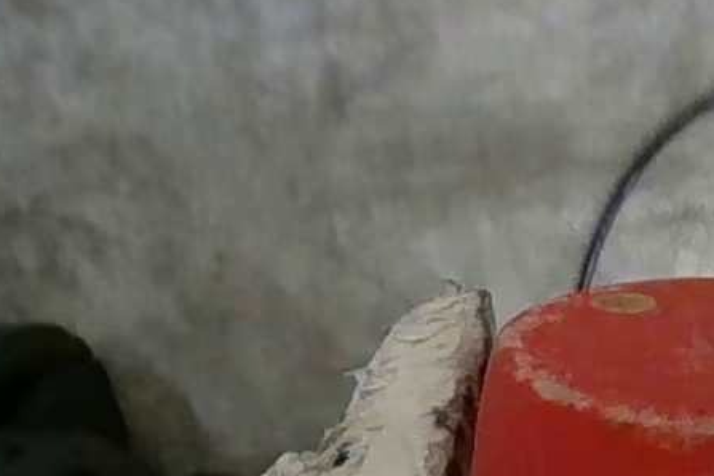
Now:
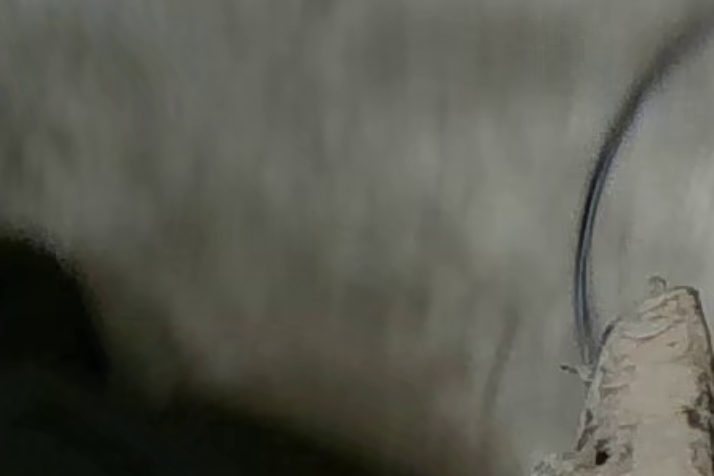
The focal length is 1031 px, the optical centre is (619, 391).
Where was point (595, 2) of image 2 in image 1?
[583, 100]
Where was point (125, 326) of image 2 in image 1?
[150, 412]
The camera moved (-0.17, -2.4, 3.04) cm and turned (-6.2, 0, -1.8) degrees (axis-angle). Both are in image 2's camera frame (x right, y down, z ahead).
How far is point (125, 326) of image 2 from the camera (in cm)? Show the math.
Same point in image 1: (150, 412)
Lens distortion: small
Without the rotation = (150, 412) rotated by (6.2, 0, 1.8) degrees = (149, 285)
Disparity in y = 285 - 326 = -41 px
Pixels from centre = 285 - 391 = -106 px
Depth = (focal length * move down - pixels from centre * move ahead) / disparity = (1031 * (-2.4) - (-106) * 3.04) / (-41) = (-2474.4 - (-322.24)) / (-41) = -2152.16 / (-41) = 52.5 cm
